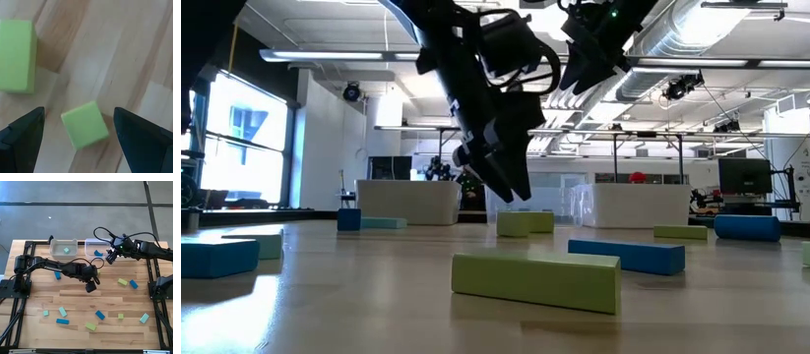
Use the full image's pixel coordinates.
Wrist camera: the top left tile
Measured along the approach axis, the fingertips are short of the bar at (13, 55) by 3.0 cm.
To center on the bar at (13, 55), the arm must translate left.
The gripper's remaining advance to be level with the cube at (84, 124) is 0.6 cm.
